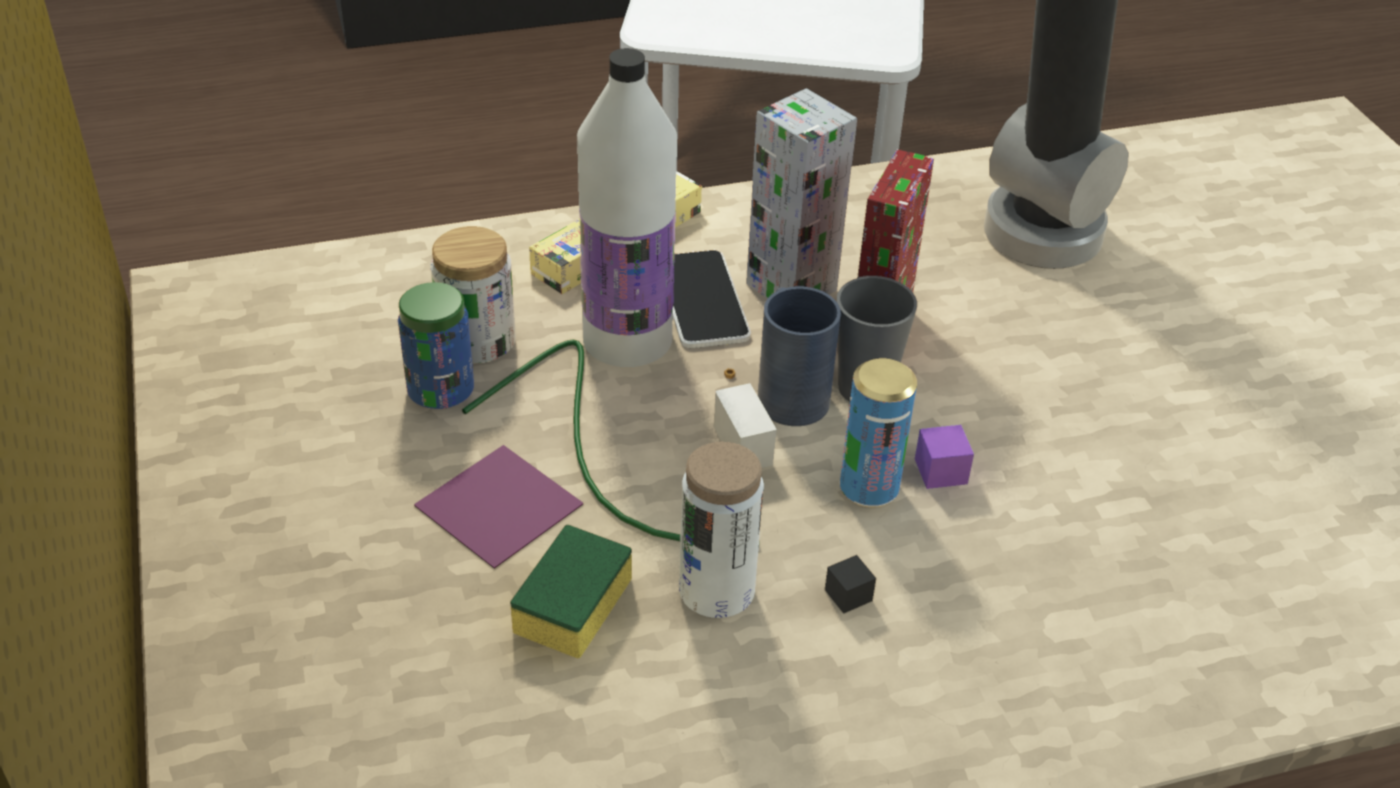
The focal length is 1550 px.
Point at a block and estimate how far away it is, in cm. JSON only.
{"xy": [745, 422], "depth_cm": 136.9}
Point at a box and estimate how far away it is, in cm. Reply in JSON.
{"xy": [799, 194], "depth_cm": 145.5}
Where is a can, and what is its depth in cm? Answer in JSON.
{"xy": [877, 432], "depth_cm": 129.2}
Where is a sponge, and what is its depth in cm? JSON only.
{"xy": [571, 591], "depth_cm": 122.6}
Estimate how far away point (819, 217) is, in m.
1.49
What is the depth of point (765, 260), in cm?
154.2
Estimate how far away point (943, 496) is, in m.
1.37
